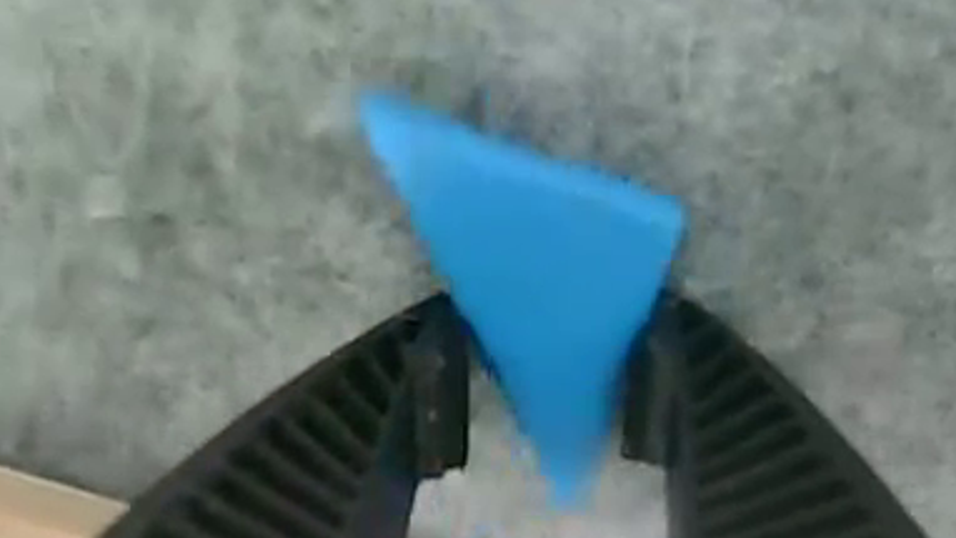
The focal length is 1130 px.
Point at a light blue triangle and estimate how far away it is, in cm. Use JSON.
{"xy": [531, 233], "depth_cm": 10.9}
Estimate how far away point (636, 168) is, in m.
0.115
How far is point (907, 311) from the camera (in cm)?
11.7
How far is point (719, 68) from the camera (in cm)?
11.3
